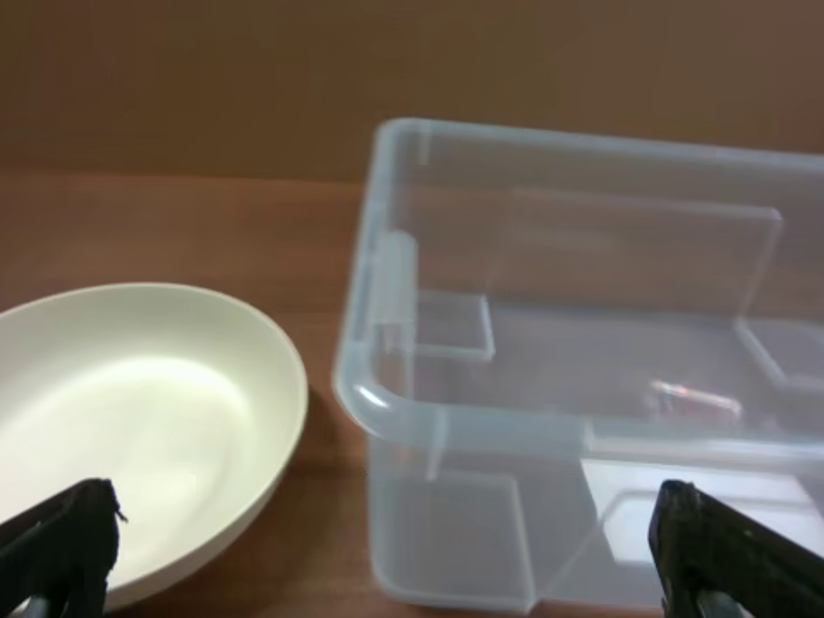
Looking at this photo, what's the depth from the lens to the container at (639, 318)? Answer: ~17.1in.
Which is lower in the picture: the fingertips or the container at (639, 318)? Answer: The fingertips.
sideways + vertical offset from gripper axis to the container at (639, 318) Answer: Right: 7.8in and down: 4.9in.
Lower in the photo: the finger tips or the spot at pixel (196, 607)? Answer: The spot at pixel (196, 607).
